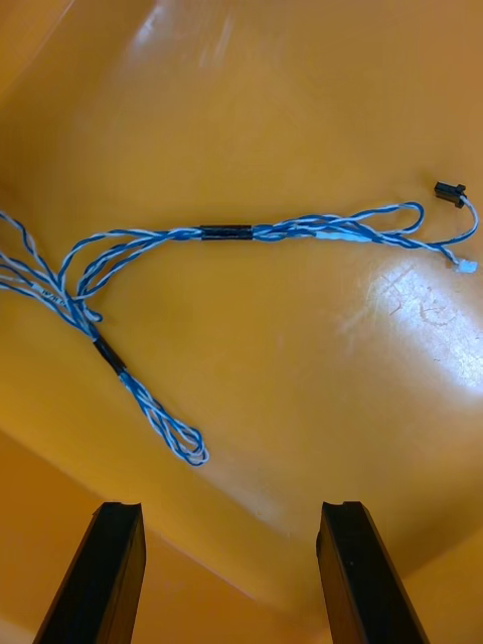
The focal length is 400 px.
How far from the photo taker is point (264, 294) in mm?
165

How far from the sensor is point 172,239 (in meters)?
0.153

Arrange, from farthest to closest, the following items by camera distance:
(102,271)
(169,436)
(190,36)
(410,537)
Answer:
(410,537), (169,436), (102,271), (190,36)

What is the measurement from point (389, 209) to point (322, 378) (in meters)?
0.077

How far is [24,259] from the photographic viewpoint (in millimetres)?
157

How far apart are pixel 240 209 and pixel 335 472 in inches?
5.36

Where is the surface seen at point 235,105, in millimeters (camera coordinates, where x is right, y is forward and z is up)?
(1, 141, 77)

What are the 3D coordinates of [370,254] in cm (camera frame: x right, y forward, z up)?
(5.6, 16.0, 2.7)

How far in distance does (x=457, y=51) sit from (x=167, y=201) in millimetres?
114

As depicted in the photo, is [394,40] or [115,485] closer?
[394,40]

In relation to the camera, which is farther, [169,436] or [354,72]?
[169,436]

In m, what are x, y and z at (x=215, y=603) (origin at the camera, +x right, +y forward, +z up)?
(-0.009, 0.211, -0.151)

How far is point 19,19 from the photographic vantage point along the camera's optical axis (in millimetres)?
128

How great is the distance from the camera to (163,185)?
0.149 meters

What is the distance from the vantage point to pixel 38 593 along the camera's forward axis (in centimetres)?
15.3

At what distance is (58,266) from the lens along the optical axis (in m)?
0.158

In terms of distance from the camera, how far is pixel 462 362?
178 mm

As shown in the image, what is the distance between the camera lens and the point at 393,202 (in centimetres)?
15.3

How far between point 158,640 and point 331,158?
217 mm

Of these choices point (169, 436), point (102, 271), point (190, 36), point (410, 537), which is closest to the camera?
point (190, 36)

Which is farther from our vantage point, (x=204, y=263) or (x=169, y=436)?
(x=169, y=436)

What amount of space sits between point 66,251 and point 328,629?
10.24 inches

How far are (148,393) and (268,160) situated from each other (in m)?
0.110
